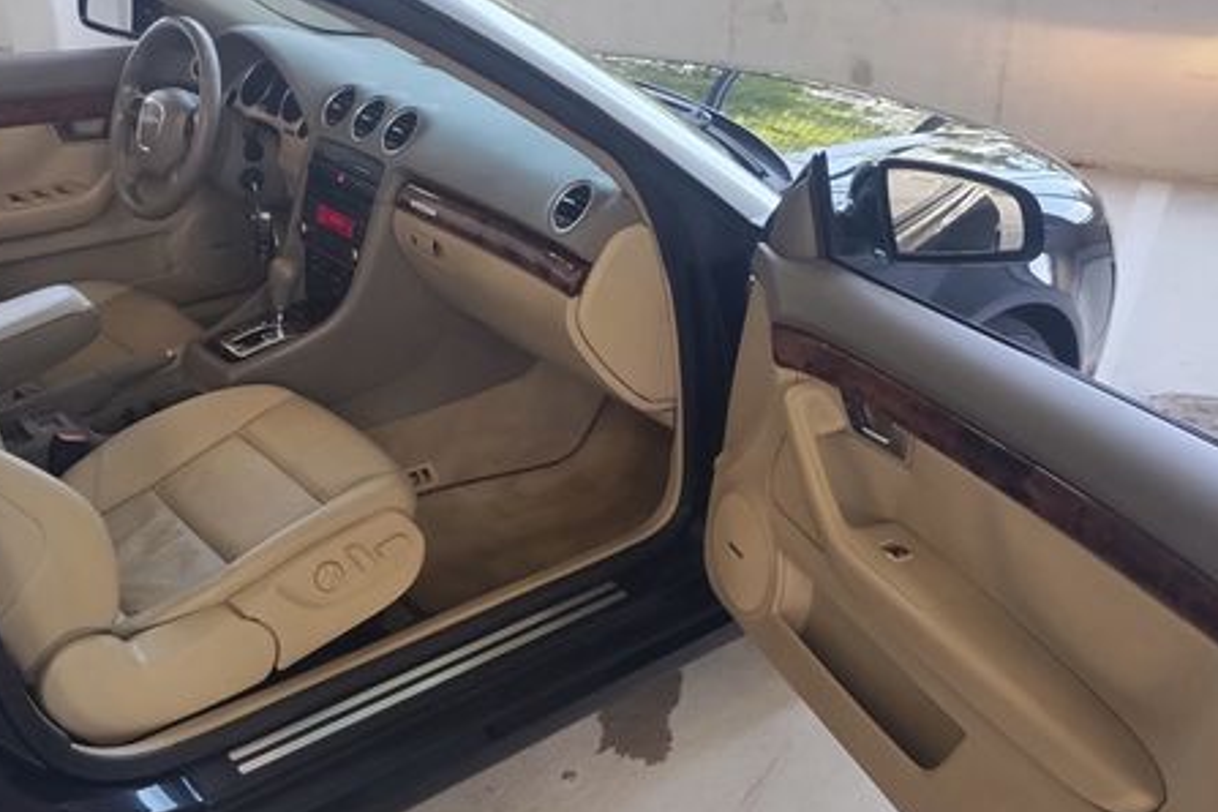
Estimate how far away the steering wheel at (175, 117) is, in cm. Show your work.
Edges: (186, 15), (149, 218)
True size: about 38.3 cm
Size in the image = sqrt((186 - 149)^2 + (218 - 15)^2) = 206 px
Focal length: about 1260 px
Depth = focal length * true size / size in the image = 1260 * 38.3 / 206 = 234.3 cm
